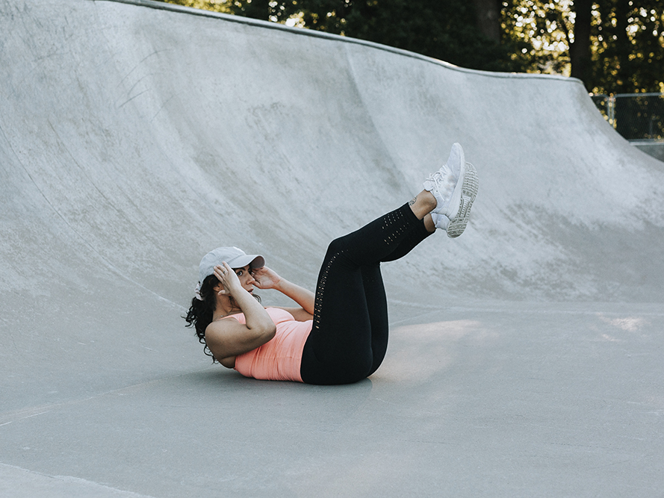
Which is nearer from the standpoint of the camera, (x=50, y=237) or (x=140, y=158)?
(x=50, y=237)

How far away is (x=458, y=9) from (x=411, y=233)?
2003 centimetres

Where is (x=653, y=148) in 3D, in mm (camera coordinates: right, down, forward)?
(7370, -2292, 16228)

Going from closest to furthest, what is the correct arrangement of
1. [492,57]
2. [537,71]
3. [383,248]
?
[383,248] < [492,57] < [537,71]

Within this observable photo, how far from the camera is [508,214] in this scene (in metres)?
8.68

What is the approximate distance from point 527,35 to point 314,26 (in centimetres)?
828

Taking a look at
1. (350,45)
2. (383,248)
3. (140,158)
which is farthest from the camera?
(350,45)

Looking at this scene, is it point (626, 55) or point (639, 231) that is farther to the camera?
point (626, 55)

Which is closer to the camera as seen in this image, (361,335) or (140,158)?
(361,335)

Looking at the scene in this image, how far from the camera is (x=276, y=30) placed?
9.07m

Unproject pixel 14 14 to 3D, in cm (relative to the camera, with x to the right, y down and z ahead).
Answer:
(-297, -219, 651)

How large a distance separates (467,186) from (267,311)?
1135 mm

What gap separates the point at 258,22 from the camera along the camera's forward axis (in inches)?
348

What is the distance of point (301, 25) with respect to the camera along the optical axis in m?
23.8

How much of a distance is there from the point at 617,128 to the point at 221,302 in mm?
14898

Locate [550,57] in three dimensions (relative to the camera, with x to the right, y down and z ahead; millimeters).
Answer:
(8108, -7139, 26276)

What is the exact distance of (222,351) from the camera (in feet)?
10.9

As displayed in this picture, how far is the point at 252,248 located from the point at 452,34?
56.6ft

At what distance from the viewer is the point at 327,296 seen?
3102 mm

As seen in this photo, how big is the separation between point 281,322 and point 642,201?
300 inches

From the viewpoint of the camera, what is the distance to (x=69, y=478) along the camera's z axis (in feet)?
7.00

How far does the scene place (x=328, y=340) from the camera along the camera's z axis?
316 cm

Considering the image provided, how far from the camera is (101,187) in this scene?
19.4 feet
